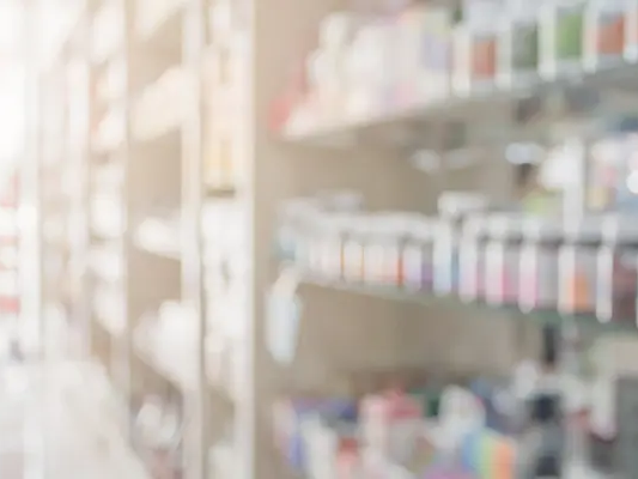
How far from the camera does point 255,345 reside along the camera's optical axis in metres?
2.17

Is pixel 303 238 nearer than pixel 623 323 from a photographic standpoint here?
No

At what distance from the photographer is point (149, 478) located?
3375 millimetres

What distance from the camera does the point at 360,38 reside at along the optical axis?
1.79 m

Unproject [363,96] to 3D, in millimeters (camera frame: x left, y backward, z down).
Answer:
(-75, -1745, -243)

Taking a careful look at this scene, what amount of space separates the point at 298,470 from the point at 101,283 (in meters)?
3.03

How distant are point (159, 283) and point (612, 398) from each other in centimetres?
274

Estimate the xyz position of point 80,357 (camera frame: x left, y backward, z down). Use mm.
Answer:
(1240, -5343, 614)

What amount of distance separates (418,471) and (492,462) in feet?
0.77

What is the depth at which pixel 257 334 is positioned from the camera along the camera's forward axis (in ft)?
7.14

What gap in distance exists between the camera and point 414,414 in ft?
5.67

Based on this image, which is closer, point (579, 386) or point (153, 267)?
point (579, 386)

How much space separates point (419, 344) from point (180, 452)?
4.11 feet

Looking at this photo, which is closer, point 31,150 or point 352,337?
point 352,337

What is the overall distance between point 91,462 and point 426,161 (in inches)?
88.1

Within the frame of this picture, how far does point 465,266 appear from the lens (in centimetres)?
138

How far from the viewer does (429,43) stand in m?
1.51

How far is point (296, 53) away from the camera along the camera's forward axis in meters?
2.18

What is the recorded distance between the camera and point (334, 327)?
219cm

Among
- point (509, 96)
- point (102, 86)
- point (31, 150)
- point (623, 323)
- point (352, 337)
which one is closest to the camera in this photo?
point (623, 323)

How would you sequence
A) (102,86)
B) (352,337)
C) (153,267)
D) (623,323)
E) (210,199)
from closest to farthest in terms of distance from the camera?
(623,323) → (352,337) → (210,199) → (153,267) → (102,86)

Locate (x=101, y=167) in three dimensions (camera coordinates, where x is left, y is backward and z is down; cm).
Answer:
(104, -491, -35)

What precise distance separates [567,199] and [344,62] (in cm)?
65
